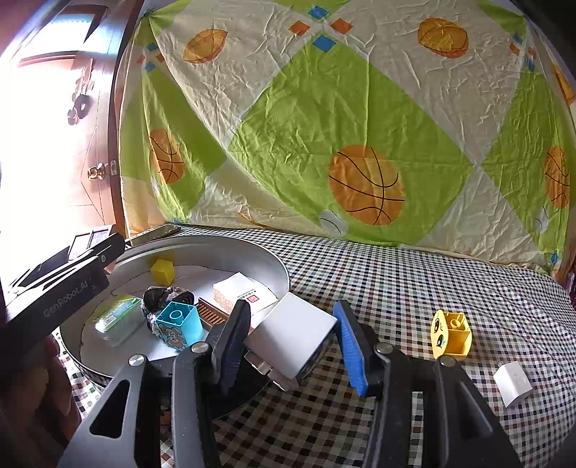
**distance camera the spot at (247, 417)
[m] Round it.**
It's 0.14 m away.

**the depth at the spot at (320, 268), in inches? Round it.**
About 15 in from the camera.

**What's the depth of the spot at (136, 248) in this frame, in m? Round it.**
About 0.28 m from the camera.

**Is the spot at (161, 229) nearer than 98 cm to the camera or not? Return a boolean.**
true

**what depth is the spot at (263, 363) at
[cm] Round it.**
Approximately 9 cm.

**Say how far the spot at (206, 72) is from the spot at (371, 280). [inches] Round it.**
Just about 23 in.

